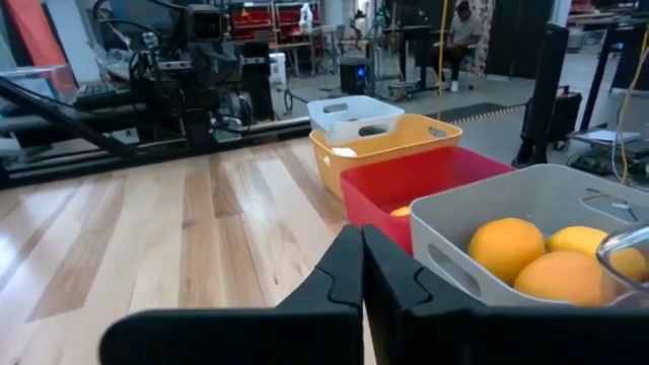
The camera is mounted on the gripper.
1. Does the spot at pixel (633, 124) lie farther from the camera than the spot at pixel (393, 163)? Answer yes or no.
Yes
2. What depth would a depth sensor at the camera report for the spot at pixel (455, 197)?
~308 mm
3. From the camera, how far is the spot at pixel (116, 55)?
~1213 mm
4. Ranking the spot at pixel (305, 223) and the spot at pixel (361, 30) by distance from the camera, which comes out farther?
The spot at pixel (361, 30)
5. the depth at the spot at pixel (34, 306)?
~315 mm
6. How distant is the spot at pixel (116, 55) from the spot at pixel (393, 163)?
~1264 mm
